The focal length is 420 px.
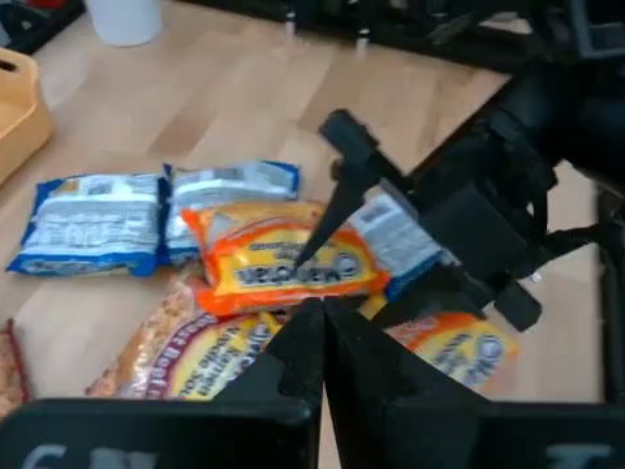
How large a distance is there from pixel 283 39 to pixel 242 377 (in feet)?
2.048

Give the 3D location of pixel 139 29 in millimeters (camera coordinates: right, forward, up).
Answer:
(-237, 560, 281)

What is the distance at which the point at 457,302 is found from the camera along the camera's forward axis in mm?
282

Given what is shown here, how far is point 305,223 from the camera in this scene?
342 millimetres

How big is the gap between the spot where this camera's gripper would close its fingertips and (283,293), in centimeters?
18.4

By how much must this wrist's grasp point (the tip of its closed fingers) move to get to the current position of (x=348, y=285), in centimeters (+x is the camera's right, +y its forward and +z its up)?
(2.4, 20.5, -1.8)

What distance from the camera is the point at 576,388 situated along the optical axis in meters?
0.353

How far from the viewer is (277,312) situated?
302mm

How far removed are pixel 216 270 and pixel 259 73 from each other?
357 millimetres

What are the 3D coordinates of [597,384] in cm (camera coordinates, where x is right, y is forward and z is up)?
(23.0, 35.7, -12.3)

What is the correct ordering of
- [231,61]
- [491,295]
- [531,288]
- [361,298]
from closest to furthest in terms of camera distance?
[491,295] → [361,298] → [531,288] → [231,61]

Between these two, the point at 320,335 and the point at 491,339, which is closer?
the point at 320,335

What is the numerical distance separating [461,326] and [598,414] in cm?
31.8

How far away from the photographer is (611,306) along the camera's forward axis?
1.306 feet

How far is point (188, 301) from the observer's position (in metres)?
0.304

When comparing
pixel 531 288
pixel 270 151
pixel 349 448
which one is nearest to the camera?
pixel 349 448

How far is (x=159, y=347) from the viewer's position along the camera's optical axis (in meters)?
0.276

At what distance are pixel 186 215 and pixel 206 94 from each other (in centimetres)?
24.1

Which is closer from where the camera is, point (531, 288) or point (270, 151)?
point (531, 288)

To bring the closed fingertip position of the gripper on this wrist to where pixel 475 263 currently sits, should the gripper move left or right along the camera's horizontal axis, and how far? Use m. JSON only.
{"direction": "right", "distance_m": 0.084}

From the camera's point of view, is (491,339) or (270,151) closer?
(491,339)

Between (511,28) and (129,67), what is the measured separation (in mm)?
539

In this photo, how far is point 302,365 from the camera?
0.068 metres

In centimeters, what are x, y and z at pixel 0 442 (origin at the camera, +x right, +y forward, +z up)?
(-2.7, 3.4, -1.8)

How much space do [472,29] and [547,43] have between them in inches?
17.10

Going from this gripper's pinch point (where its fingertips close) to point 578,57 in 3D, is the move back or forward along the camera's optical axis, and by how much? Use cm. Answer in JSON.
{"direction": "forward", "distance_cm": 9.6}

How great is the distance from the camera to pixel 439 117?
532 mm
